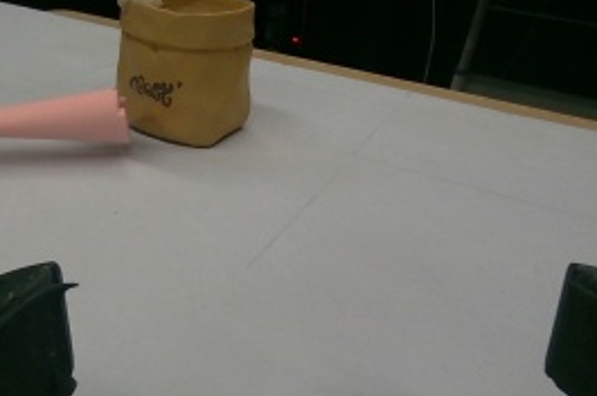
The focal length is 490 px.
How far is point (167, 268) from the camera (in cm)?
20.6
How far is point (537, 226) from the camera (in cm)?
25.5
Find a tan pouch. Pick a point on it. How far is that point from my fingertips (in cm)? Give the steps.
Where the fingertips would meet: at (305, 293), depth ≈ 11.2 cm
Tan pouch: at (185, 37), depth ≈ 26.1 cm
Ahead = object depth - fingertip depth = 26.1 - 11.2 = 14.9 cm
Right of the fingertips ≈ -5.2 cm
Down from the fingertips ≈ -12.9 cm
Straight-line distance = √(ahead² + right² + down²) = √(14.9² + (-5.2)² + (-12.9)²) = 20.4 cm
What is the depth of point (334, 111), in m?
0.363
